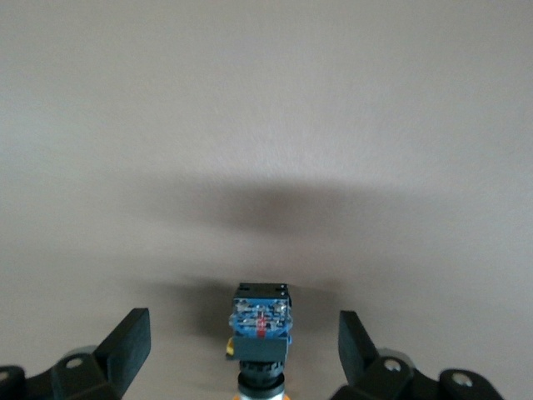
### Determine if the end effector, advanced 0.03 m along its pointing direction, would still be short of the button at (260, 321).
nope

